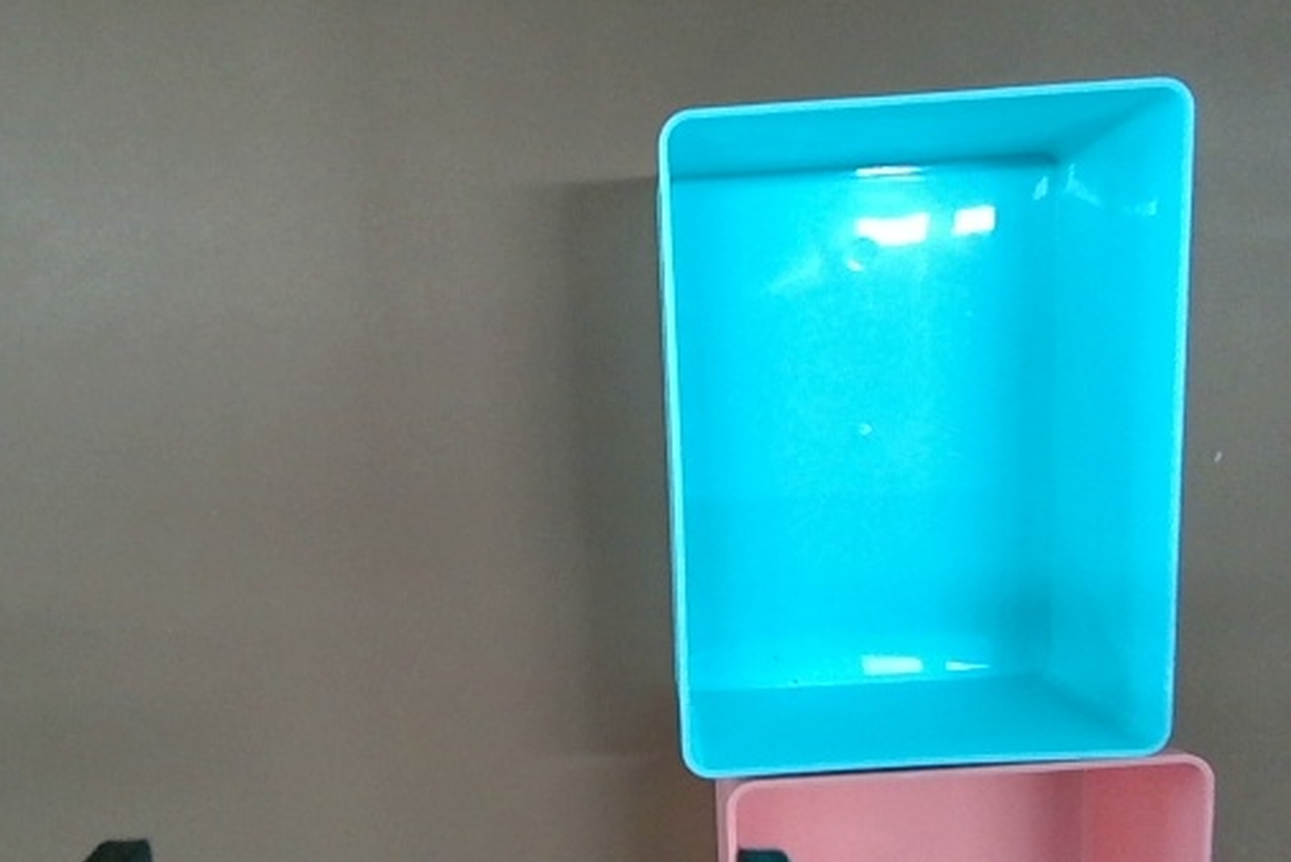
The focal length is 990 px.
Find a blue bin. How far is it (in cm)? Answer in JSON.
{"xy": [929, 290], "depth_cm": 55.5}
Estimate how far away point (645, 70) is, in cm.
54.2
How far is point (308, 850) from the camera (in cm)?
61.5
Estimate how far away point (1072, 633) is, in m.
0.559
